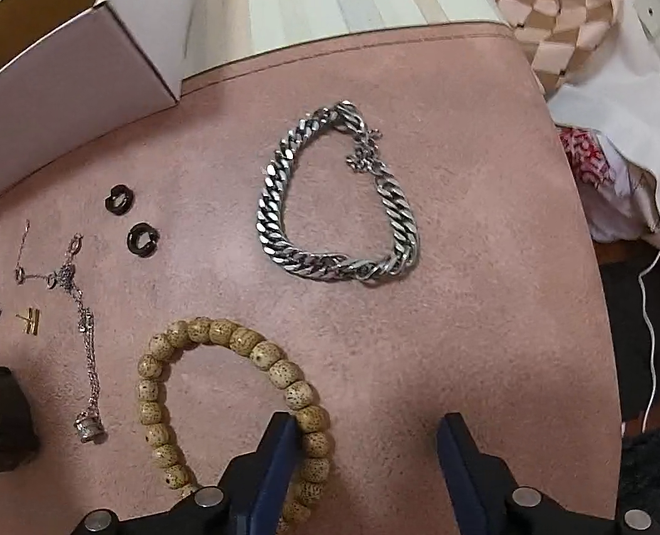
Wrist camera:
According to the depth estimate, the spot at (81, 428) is 5.1 in from the camera.
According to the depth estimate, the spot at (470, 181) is 5.4 in from the camera.
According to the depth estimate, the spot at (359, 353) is 5.0 in from the camera.
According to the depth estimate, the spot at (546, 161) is 5.4 in from the camera.
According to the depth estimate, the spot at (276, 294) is 5.3 in from the camera.
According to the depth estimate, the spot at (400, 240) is 5.2 in from the camera.
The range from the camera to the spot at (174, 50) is 6.2 in.
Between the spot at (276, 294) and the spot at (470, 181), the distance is 3.2 in.
